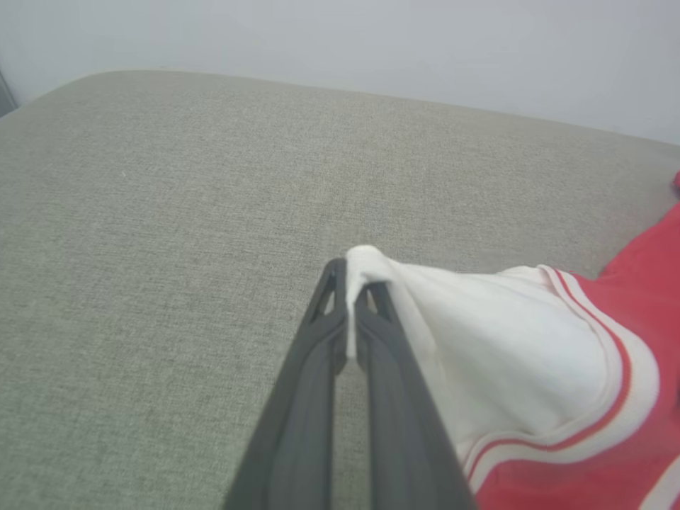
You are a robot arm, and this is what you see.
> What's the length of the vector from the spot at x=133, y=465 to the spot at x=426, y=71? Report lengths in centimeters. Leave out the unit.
63.6
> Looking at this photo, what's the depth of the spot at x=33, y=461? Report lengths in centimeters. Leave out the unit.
14.6
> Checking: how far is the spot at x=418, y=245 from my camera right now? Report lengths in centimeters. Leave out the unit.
22.8
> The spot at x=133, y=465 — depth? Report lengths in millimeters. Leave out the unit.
148
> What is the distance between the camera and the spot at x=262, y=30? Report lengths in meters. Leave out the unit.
0.566
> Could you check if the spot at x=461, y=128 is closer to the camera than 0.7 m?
yes
